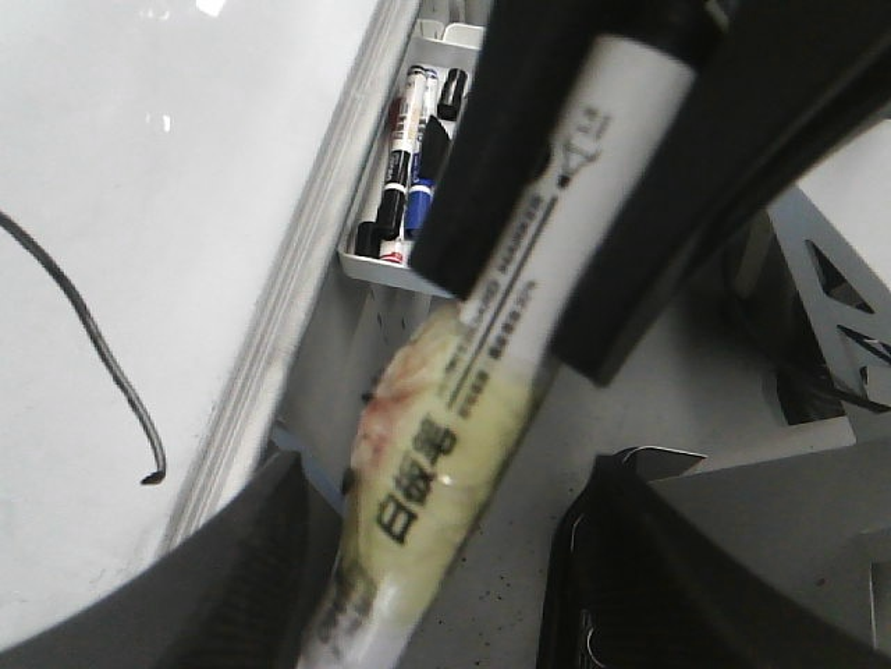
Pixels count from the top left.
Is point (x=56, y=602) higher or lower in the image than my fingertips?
Point (x=56, y=602) is lower in the image.
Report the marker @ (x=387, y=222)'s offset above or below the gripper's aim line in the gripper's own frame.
Move the gripper 31 mm down.
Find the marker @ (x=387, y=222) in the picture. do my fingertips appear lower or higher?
In the picture, the fingertips appear lower than the marker @ (x=387, y=222).
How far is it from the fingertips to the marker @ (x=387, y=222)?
Estimated at 335 mm.
